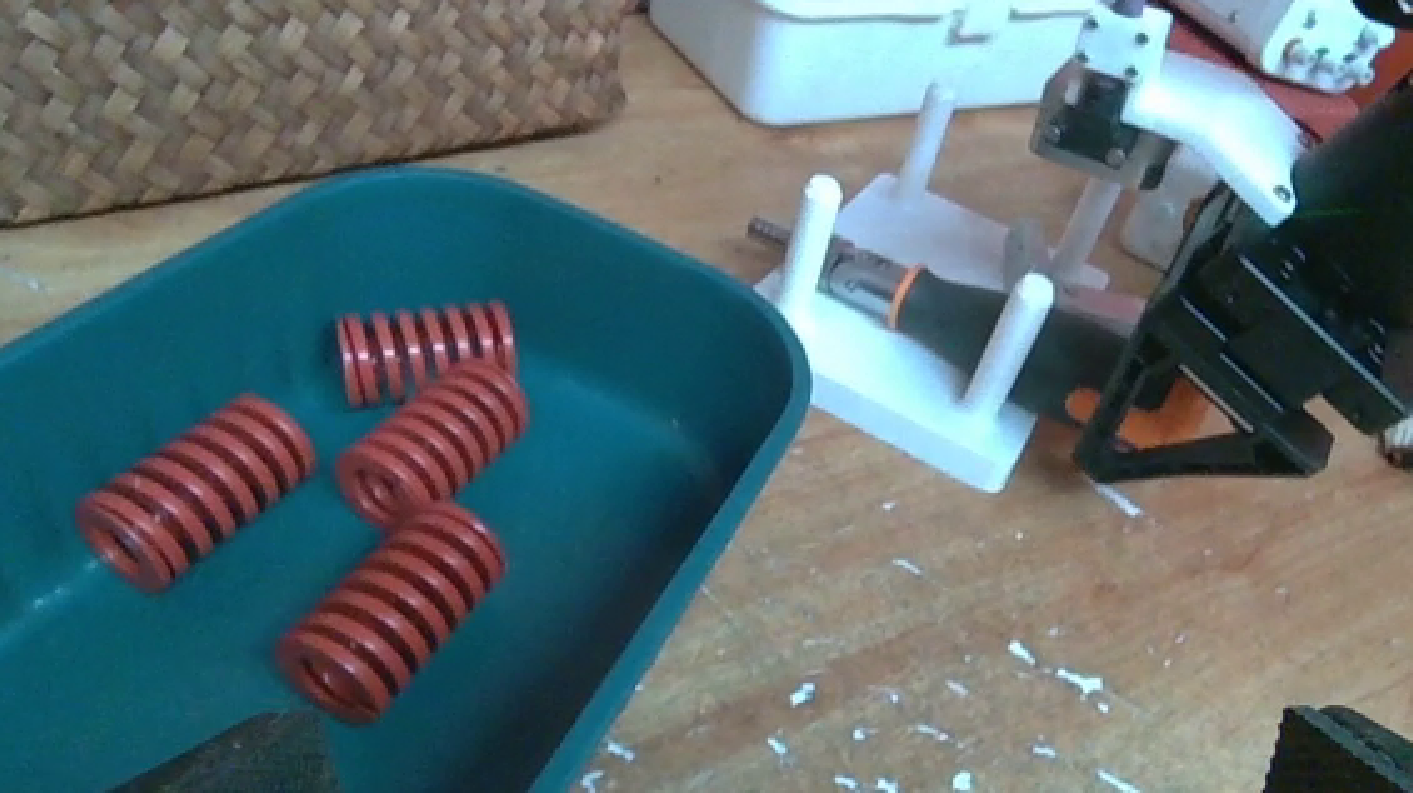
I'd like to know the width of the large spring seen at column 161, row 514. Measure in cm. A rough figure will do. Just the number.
3
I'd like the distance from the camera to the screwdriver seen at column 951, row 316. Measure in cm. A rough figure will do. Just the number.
36
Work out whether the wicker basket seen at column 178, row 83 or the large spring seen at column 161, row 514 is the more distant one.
wicker basket
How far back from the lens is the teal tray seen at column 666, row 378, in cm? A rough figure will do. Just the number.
32
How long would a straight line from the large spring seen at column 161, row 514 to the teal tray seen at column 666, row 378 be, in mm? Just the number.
146
